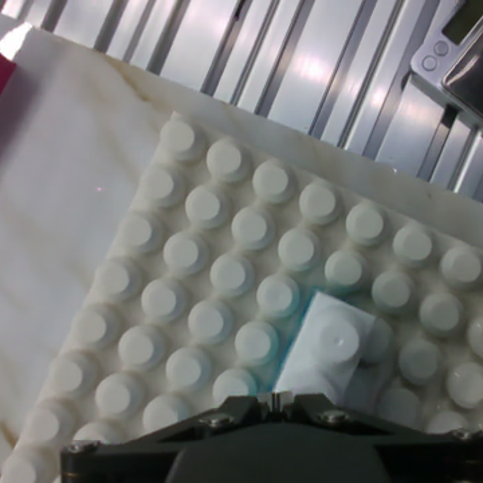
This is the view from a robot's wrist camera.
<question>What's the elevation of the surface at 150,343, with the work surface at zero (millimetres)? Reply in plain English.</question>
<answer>Its height is 40mm.</answer>
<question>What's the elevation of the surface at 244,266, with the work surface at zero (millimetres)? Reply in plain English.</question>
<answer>Its height is 39mm.</answer>
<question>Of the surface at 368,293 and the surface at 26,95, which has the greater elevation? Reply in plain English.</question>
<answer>It's the surface at 368,293.</answer>
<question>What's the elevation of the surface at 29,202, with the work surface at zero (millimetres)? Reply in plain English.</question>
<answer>Its height is 0mm.</answer>
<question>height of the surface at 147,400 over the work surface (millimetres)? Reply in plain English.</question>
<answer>It's 35mm up.</answer>
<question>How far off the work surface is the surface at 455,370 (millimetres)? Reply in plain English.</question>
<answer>Its height is 36mm.</answer>
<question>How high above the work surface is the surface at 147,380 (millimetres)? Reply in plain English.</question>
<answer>Its height is 35mm.</answer>
